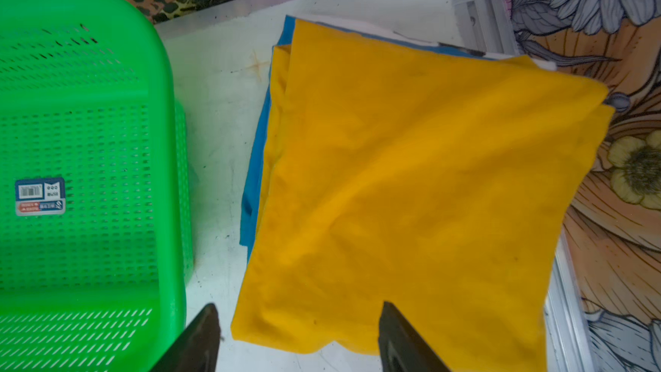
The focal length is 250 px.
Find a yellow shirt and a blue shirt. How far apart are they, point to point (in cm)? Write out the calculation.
Yellow shirt: pixel (414, 187), depth ~ 17.9 cm
Blue shirt: pixel (253, 179), depth ~ 21.8 cm
Difference across the image ~ 12.0 cm
Depth difference = 21.8 - 17.9 = 3.9 cm
Straight-line distance = sqrt(difference across the image**2 + depth difference**2) = sqrt(12.0**2 + 3.9**2) = 12.6 cm
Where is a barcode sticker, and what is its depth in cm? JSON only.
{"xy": [39, 196], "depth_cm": 25.8}
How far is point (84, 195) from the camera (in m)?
0.257
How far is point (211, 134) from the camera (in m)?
0.255
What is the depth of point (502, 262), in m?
0.177
